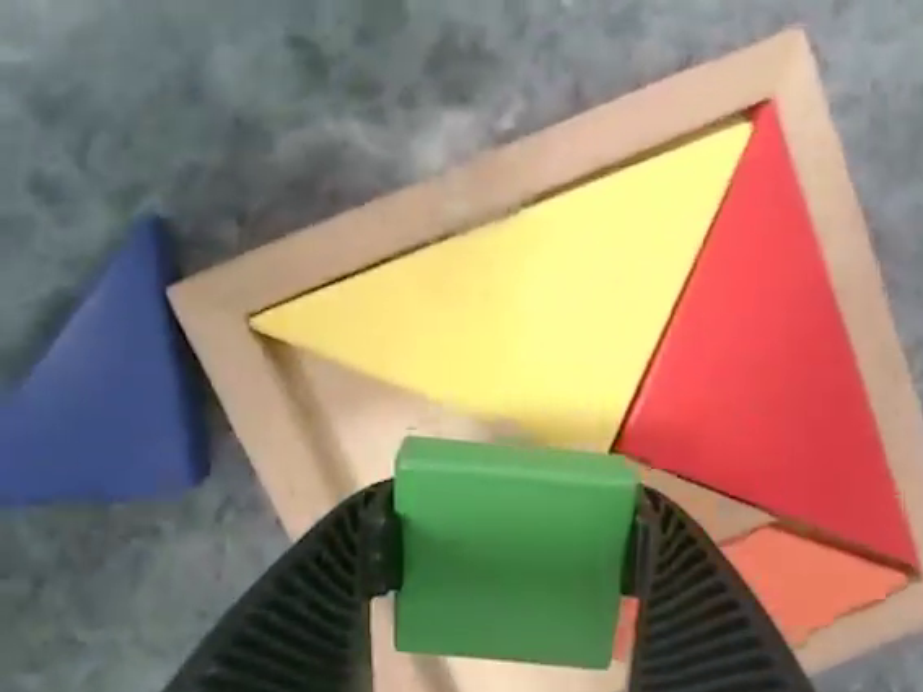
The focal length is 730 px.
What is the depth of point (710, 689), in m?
0.084
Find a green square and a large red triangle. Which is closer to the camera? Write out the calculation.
Green square: pixel (515, 533), depth ≈ 11.5 cm
Large red triangle: pixel (751, 406), depth ≈ 13.9 cm
Depths: 11.5 < 13.9
Answer: green square
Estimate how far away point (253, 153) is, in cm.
13.1
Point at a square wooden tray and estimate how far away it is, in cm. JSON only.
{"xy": [319, 430], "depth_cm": 13.9}
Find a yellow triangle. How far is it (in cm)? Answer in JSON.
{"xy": [529, 318], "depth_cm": 13.2}
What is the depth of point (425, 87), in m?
0.132
